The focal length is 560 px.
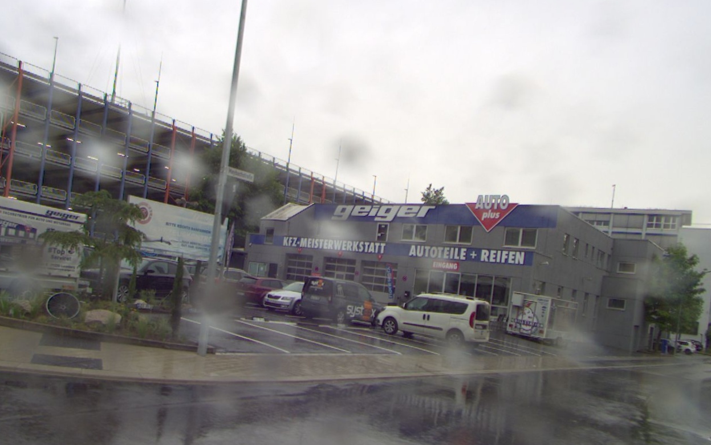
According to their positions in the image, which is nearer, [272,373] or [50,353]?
[50,353]

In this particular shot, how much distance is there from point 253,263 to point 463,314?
36303 millimetres

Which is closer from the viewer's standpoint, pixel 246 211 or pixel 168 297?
pixel 168 297

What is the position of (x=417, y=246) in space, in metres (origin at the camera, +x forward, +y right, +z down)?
(44.14, 4.65, 1.84)

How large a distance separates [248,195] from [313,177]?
18.7m

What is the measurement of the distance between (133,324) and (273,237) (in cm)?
4338

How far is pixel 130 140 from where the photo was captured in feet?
171

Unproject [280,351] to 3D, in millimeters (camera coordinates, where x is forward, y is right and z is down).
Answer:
(12025, -1641, 2696)

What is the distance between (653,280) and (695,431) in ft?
172

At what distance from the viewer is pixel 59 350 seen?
775 cm

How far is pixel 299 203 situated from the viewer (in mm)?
67601

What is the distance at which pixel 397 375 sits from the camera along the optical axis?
1159 cm

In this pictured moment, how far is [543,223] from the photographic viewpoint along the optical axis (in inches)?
1694

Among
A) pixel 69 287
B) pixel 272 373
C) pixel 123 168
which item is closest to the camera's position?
pixel 272 373

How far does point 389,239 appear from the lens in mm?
50407

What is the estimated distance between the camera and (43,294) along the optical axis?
987 centimetres

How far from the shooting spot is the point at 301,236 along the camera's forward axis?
54524 millimetres

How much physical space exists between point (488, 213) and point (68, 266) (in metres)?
37.6

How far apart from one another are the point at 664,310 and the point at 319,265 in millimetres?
31575

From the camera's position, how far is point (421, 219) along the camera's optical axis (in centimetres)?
4884

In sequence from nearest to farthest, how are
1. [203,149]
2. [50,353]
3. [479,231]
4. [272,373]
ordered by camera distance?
[50,353] < [272,373] < [479,231] < [203,149]

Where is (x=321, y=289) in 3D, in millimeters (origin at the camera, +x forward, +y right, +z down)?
(22556, -1382, 2594)

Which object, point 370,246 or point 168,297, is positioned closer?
point 168,297
